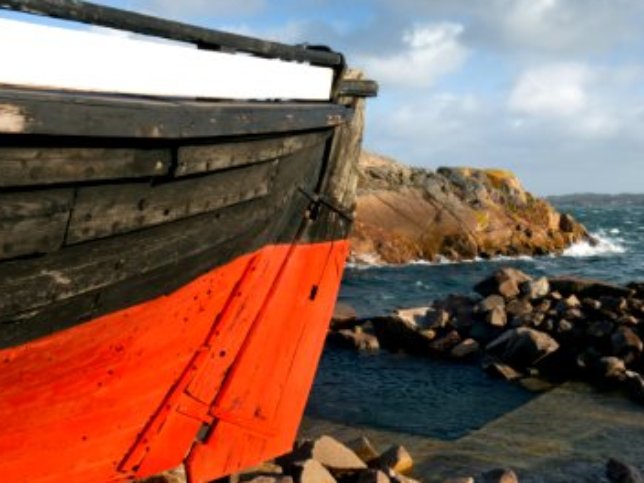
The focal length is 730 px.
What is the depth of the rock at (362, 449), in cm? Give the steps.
Endpoints: (353, 438), (375, 460)
Real size ≈ 31.6 cm
Apparent size = √((375 − 353)² + (460 − 438)²) = 31 px
Distance = focal length × real size / apparent size = 730 × 31.6 / 31 = 744.1 cm
